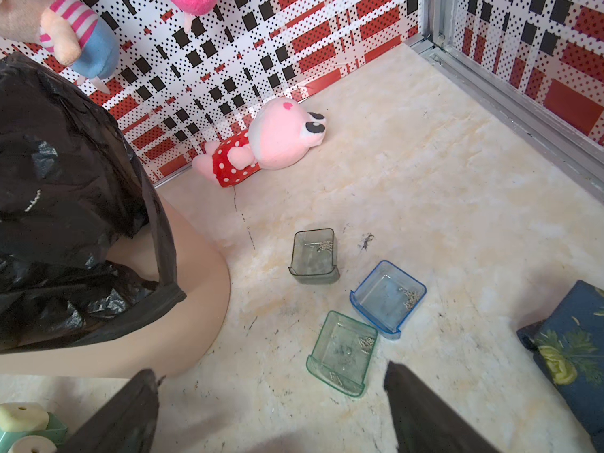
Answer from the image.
[request] Is the pink plush at 286,129 beyond where the jaws end up after a 14 cm advance along their pointing direction? (Y/N)
[reply] Y
[request] Vertical offset of the pink plush at 286,129 w.r.t. gripper axis, tool frame. [cm]
[reply] 4.0 up
[request] How far are the tips of the gripper jaws from the floral cloth at 591,345 (cm)?
[reply] 24.1
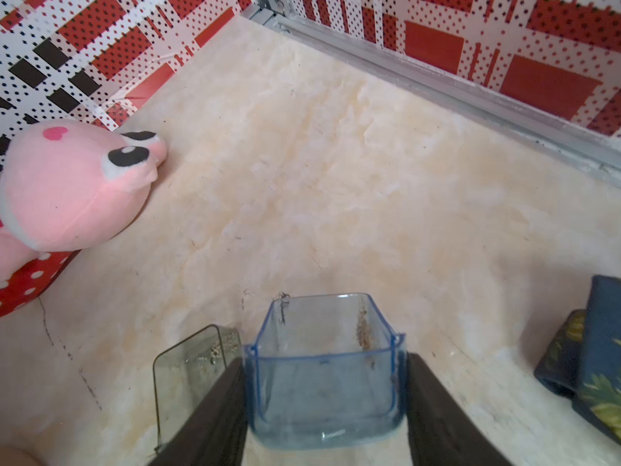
[request] Is the pink plush at 78,175 beyond where the jaws end up after a 5 cm advance along their pointing direction? (Y/N)
[reply] Y
[request] Vertical offset of the pink plush at 78,175 w.r.t. gripper axis, tool frame. [cm]
[reply] 3.5 up
[request] How far are the tips of the gripper jaws from the floral cloth at 617,362 (cm)?
[reply] 12.4
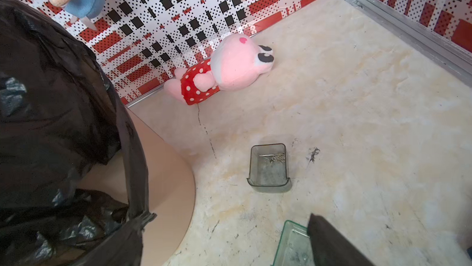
[request] Is the pink plush at 242,59 beyond where the jaws end up after a 45 cm advance along their pointing direction? (Y/N)
[reply] N
[request] Vertical offset of the pink plush at 242,59 w.r.t. gripper axis, tool frame. [cm]
[reply] 2.0 up
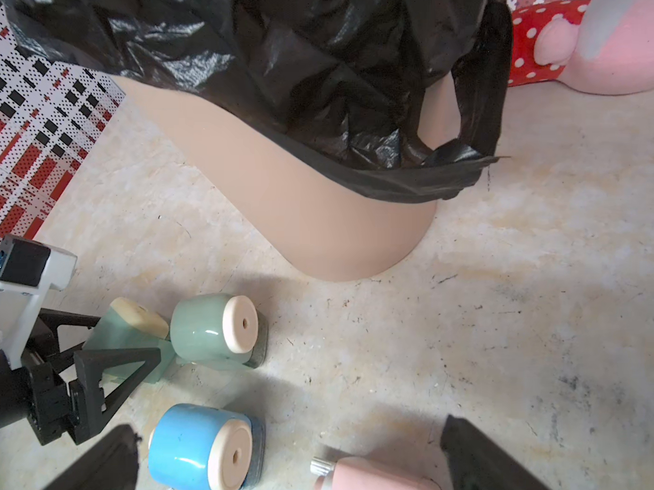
[request] Is the black bag at 320,64 beyond where the jaws end up after a 3.5 cm advance along their pointing direction? (Y/N)
[reply] Y
[request] Vertical offset of the black bag at 320,64 w.r.t. gripper axis, tool frame. [cm]
[reply] 9.9 up
